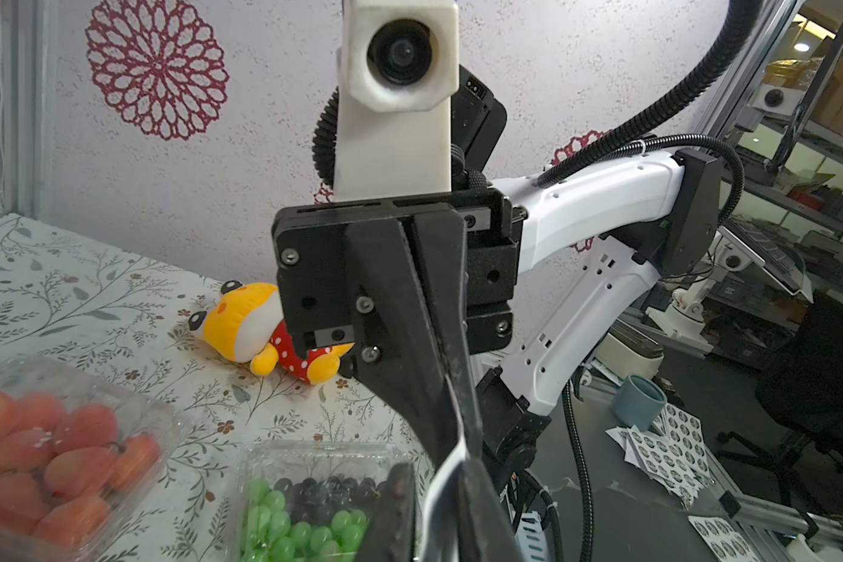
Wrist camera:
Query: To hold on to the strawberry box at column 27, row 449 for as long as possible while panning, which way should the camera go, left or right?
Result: Left
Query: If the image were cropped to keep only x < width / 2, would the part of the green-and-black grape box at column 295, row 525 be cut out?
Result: No
